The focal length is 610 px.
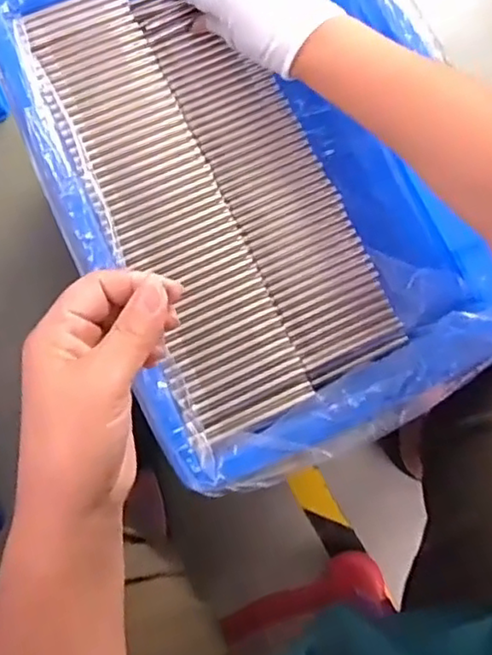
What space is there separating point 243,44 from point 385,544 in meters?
0.65

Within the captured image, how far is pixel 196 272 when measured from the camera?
47.1 centimetres

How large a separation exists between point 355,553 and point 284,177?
522 millimetres

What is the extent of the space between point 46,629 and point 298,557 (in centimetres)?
65.5

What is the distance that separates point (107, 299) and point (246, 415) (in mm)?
181

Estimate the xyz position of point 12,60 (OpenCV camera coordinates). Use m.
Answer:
(-0.180, -0.204, 0.424)

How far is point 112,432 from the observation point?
0.962ft

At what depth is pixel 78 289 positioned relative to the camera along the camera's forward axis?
0.31m

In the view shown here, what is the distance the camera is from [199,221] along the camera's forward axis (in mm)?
475

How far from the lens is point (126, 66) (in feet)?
1.51

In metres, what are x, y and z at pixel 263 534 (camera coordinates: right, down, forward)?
(0.016, 0.261, 0.908)

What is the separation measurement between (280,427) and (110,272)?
0.620 ft

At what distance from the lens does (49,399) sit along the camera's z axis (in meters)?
0.29

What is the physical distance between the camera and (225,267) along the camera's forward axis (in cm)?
47.5

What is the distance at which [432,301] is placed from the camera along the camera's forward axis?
564 millimetres

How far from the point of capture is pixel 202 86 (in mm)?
510

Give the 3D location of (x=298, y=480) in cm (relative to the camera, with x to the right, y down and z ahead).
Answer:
(6.0, 18.4, 87.0)

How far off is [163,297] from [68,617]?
15.3cm
